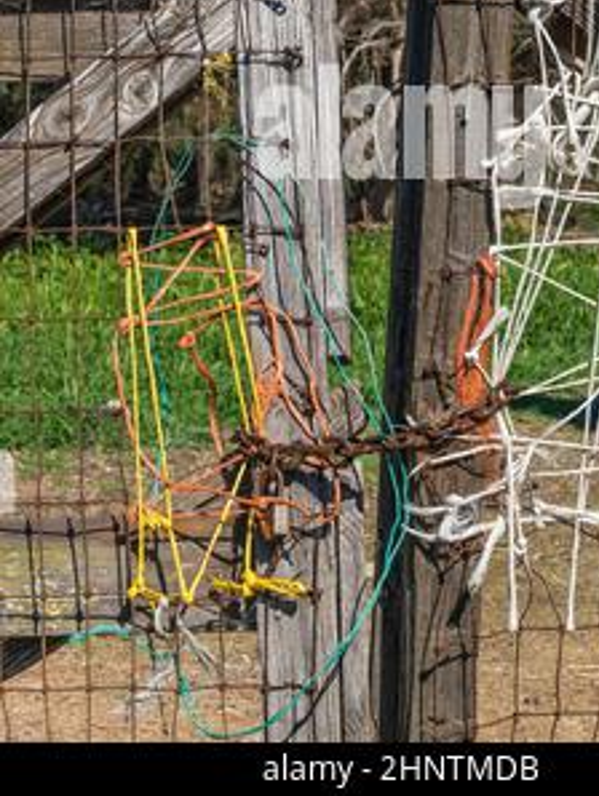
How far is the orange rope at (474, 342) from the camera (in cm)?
659.3
